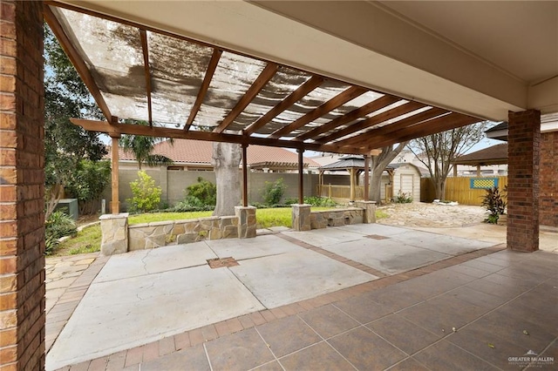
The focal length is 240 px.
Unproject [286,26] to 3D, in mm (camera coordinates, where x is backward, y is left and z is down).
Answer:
(-2184, -67, -1434)

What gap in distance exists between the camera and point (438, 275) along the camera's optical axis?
11.8 feet

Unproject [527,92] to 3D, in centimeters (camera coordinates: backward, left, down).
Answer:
(-451, -463, -173)

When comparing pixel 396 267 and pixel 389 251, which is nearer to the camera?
pixel 396 267

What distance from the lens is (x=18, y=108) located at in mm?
1299

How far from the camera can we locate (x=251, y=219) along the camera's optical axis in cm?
627

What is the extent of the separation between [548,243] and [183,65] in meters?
8.04

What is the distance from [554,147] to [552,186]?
1.12m

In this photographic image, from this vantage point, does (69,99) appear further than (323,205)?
No

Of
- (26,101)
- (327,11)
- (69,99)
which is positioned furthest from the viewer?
(69,99)

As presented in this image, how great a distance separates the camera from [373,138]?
7141 mm

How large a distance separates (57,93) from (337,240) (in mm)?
7965

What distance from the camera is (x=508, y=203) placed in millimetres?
4973

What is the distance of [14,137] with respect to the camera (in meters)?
1.26

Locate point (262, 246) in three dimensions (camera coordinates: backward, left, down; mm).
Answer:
(-5414, 360, 1354)

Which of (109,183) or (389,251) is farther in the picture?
(109,183)

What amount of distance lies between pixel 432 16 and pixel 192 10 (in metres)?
2.55

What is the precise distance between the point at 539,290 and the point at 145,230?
257 inches

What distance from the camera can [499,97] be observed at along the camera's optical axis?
391 cm

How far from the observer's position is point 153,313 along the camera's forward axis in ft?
8.59

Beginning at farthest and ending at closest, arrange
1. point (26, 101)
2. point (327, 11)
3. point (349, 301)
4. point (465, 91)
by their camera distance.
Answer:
1. point (465, 91)
2. point (349, 301)
3. point (327, 11)
4. point (26, 101)

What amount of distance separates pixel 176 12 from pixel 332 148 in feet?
19.7

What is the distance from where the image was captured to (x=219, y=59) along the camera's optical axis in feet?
9.65
